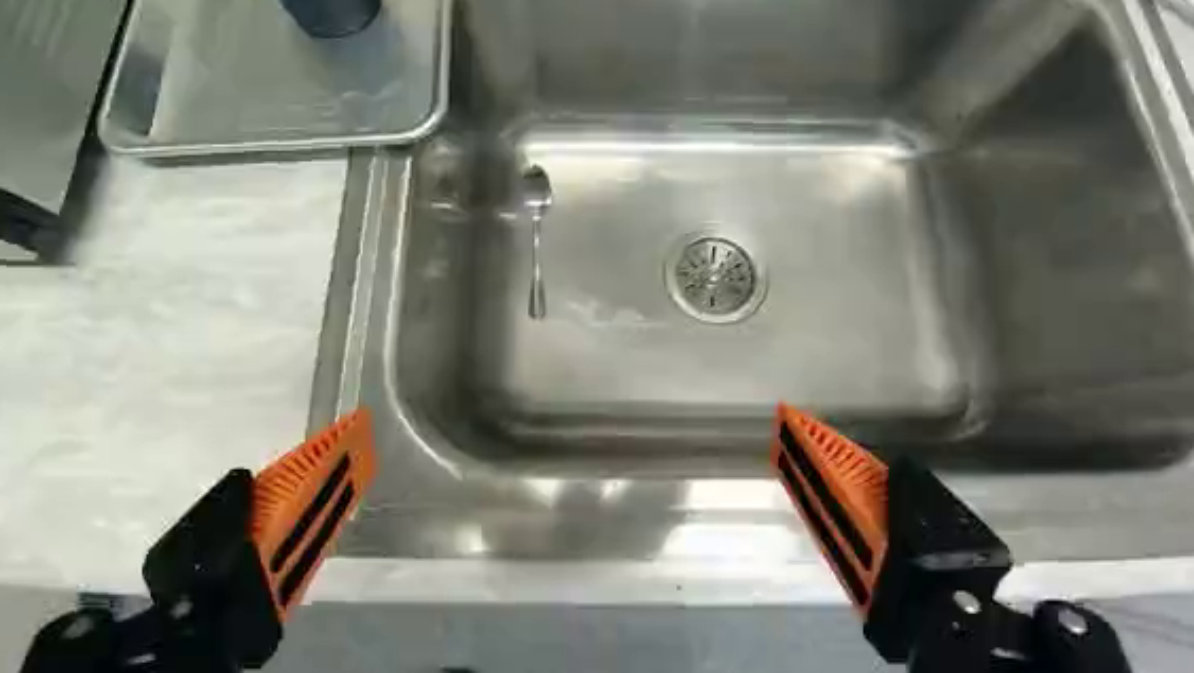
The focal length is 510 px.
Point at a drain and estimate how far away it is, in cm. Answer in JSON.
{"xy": [717, 277], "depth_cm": 55.7}
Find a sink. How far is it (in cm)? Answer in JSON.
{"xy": [870, 283], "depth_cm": 55.3}
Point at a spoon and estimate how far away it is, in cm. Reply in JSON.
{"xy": [537, 211], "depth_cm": 56.8}
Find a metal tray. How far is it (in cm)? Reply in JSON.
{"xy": [242, 71], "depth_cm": 37.2}
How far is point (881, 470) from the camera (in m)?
0.140
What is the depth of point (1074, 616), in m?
0.101
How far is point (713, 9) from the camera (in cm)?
45.8
